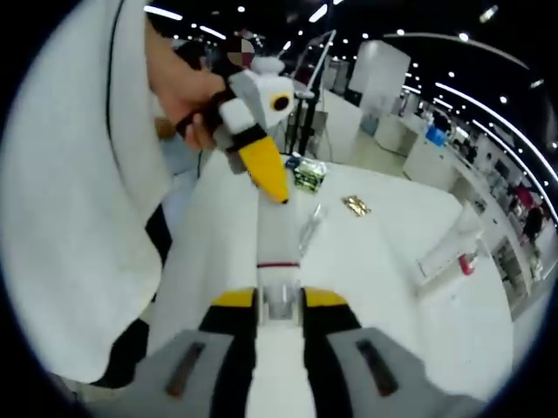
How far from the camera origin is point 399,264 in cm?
30.5

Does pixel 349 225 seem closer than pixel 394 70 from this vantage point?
Yes

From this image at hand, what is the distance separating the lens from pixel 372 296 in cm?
24.9

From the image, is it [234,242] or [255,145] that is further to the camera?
[234,242]

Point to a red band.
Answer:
[279,264]

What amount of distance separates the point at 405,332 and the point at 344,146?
2.07 m

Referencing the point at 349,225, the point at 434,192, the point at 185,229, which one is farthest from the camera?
the point at 434,192

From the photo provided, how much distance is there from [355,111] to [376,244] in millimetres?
1854

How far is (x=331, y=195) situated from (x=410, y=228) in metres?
0.24

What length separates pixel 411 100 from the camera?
3.26 meters

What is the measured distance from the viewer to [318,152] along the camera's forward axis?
6.699 feet

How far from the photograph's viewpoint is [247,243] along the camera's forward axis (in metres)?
0.29

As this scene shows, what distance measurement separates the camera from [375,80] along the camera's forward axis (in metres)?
3.06

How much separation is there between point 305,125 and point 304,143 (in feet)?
0.29

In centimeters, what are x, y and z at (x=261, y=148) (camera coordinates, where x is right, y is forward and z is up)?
(-1.3, 12.9, 4.3)

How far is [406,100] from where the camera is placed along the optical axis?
10.811ft

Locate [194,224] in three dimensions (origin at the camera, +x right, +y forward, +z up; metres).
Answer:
(-0.151, 0.299, -0.031)

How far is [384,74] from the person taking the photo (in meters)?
2.90
